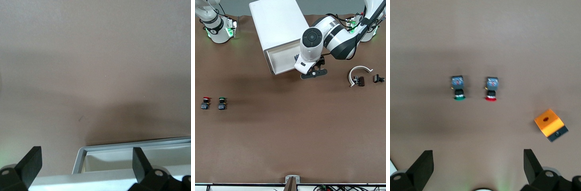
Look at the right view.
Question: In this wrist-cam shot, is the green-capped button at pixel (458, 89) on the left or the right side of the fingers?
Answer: Horizontally, the green-capped button at pixel (458, 89) is offset from the gripper to the left.

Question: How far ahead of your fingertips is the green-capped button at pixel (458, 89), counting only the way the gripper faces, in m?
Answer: Counting only the direction the gripper points, the green-capped button at pixel (458, 89) is ahead of the jaw tips by 0.340 m.

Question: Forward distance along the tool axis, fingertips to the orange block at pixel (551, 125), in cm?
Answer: For the fingertips to be even with the orange block at pixel (551, 125), the arm must advance 32.7 cm.

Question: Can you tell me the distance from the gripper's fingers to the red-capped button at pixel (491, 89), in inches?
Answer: The red-capped button at pixel (491, 89) lies roughly 13.5 in from the fingertips.

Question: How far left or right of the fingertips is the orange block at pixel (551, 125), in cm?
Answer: Compared with the fingertips, the orange block at pixel (551, 125) sits off to the side by 21.7 cm right.

